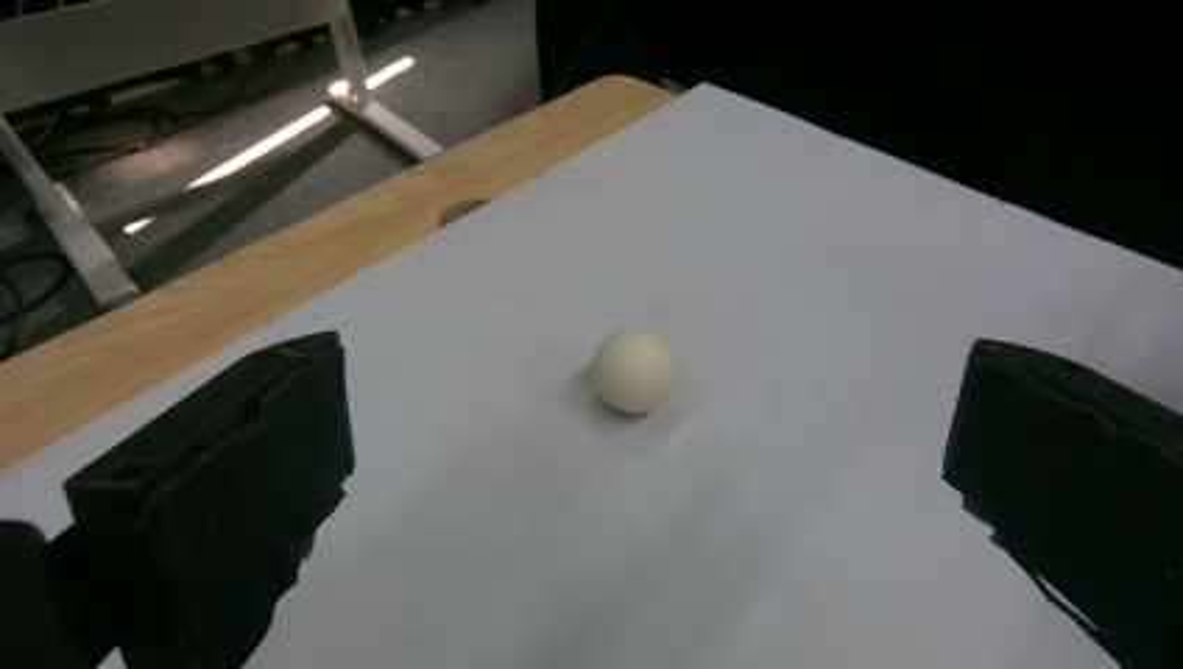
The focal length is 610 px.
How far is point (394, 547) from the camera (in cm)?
24.3
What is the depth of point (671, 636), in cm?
22.3
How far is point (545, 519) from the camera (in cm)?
25.2
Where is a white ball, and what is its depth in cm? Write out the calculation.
Location: (634, 366)
Opposite edges: (592, 370), (679, 370)
Span in pixels = 679 - 592 = 87 px
Actual span: about 3.9 cm
Depth = focal length * actual span / span in pixels = 610 * 3.9 / 87 = 27.3 cm
